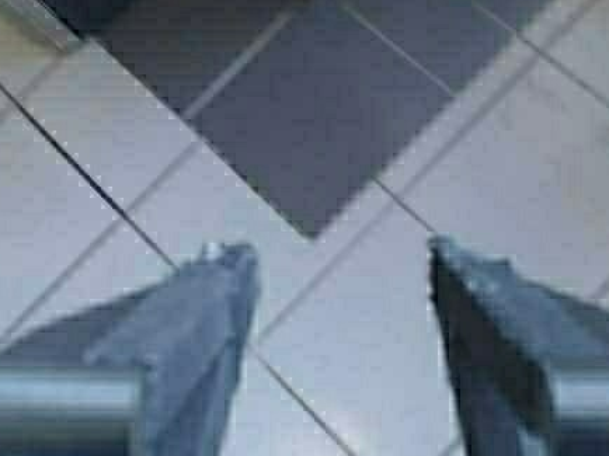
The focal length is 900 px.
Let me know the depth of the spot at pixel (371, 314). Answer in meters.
1.24
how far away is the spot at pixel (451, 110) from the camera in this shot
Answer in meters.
1.28
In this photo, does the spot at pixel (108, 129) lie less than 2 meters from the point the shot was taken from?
Yes
